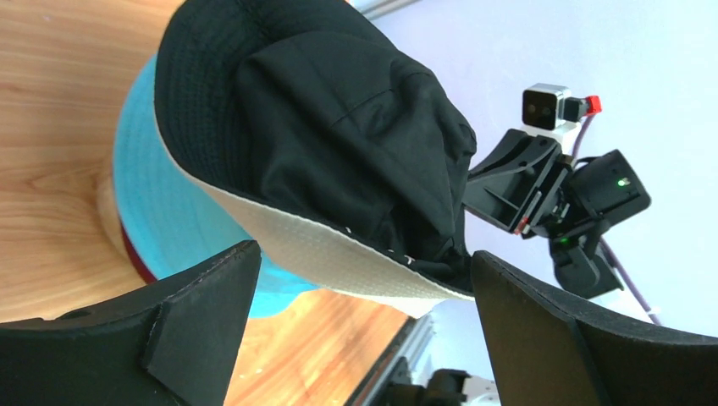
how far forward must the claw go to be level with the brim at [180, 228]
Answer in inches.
2.2 inches
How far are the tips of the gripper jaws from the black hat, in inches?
2.8 inches
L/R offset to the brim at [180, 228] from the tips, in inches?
left 4.7 inches
